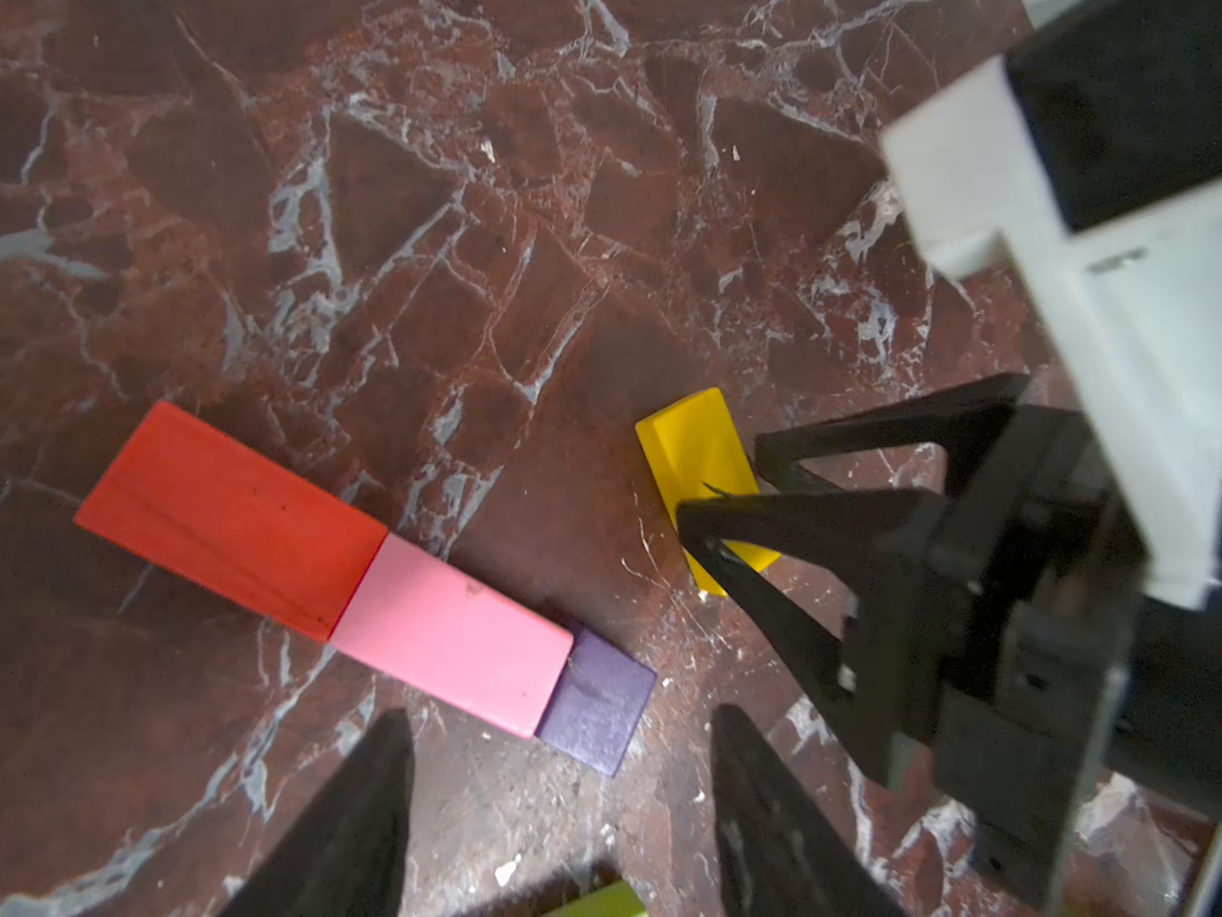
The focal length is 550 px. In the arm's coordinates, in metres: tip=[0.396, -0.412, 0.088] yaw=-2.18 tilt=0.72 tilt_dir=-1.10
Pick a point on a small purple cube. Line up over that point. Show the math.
Small purple cube: pixel (591, 718)
Spot straight below the gripper: (481, 660)
Error right in the picture ~ 0.033 m
Error up in the picture ~ -0.018 m
Picture right, in the arm's axes = (cos(yaw), sin(yaw)) = (cos(-2.18), sin(-2.18)) = (-0.572, -0.820)
Picture up, in the arm's axes = (-sin(yaw), cos(yaw)) = (0.820, -0.572)
Move = error right * picture right + error up * picture up = 0.033 * (-0.572, -0.820) + (-0.018) * (0.820, -0.572) = (-0.034, -0.017) m
Target = tip + move = (0.396, -0.412) + (-0.034, -0.017) = (0.362, -0.429) m
Length of the move = sqrt((-0.034)**2 + (-0.017)**2) = 0.038 m
Lined up before moving (within 0.02 m)? 0.038 >= 0.02, so no
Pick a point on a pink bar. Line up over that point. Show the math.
Pink bar: pixel (428, 626)
Spot straight below the gripper: (481, 660)
Error right in the picture ~ -0.014 m
Error up in the picture ~ 0.010 m
Picture right, in the arm's axes = (cos(yaw), sin(yaw)) = (cos(-2.18), sin(-2.18)) = (-0.572, -0.820)
Picture up, in the arm's axes = (-sin(yaw), cos(yaw)) = (0.820, -0.572)
Move = error right * picture right + error up * picture up = -0.014 * (-0.572, -0.820) + 0.010 * (0.820, -0.572) = (0.016, 0.006) m
Target = tip + move = (0.396, -0.412) + (0.016, 0.006) = (0.412, -0.406) m
Length of the move = sqrt(0.016**2 + 0.006**2) = 0.017 m
Lined up before moving (within 0.02 m)? 0.017 < 0.02, so yes
